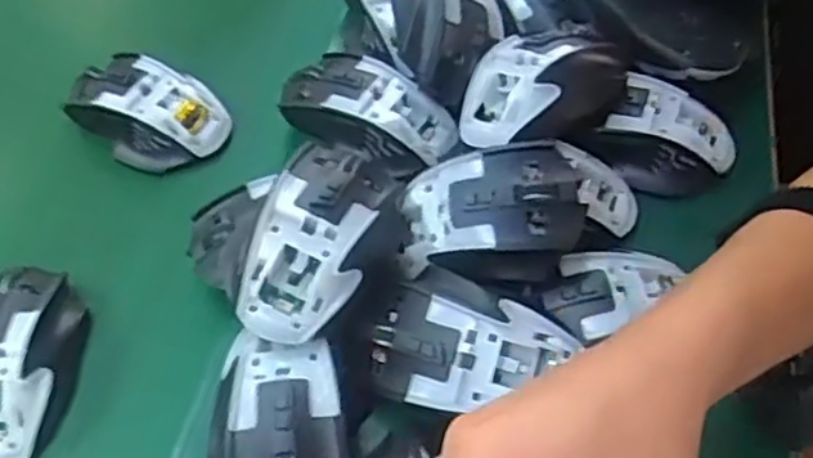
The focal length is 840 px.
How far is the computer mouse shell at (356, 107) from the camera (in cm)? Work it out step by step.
Edge pixels: (292, 74), (454, 146)
Real size ~ 11.1 cm
Size in pixels = sqrt((454 - 292)**2 + (146 - 74)**2) = 177 px
Distance from the camera = focal length * real size / size in pixels = 840 * 11.1 / 177 = 52.7 cm
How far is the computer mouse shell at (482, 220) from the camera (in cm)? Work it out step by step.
Edge pixels: (400, 210), (586, 210)
Real size ~ 9.7 cm
Size in pixels = 586 - 400 = 186 px
Distance from the camera = focal length * real size / size in pixels = 840 * 9.7 / 186 = 43.8 cm
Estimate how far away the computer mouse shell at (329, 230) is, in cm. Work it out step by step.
Edge pixels: (381, 165), (240, 321)
Real size ~ 10.8 cm
Size in pixels = sqrt((381 - 240)**2 + (321 - 165)**2) = 210 px
Distance from the camera = focal length * real size / size in pixels = 840 * 10.8 / 210 = 43.2 cm
